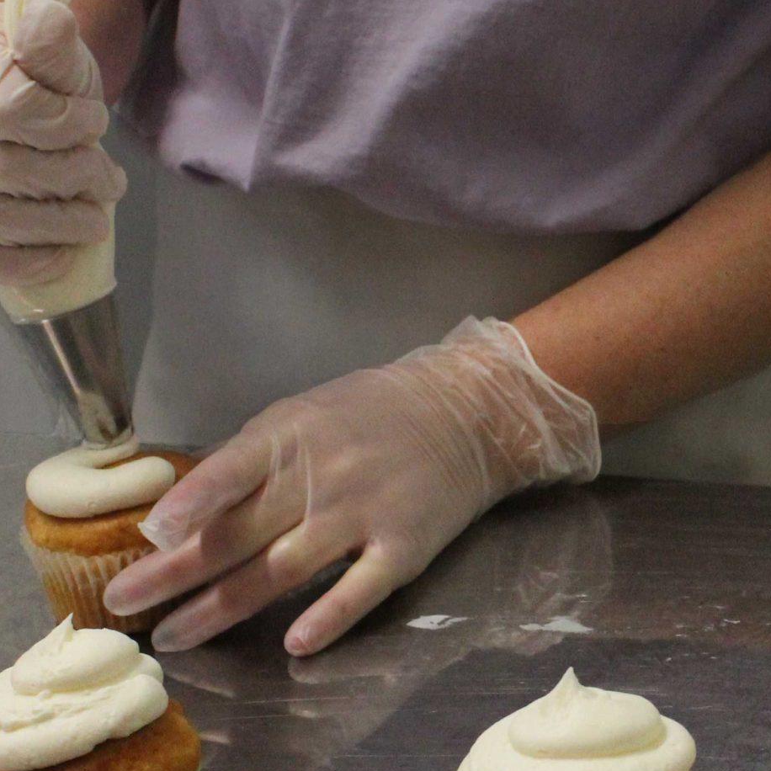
how far away is the spot at pixel (715, 151) from the camera in this shot
[cm] -> 112.7
I want to know how far the disposable latex glove at (356, 487) is from the spot at pixel (402, 236). [cm] -> 13.6
What's the depth to the spot at pixel (402, 236)? [cm] -> 114.6
How far is the disposable latex glove at (356, 487) from where the picture was taken? [cm] -> 103.9
How far are the spot at pixel (460, 204) and the spot at pixel (715, 151) from each other? [cm] -> 9.6
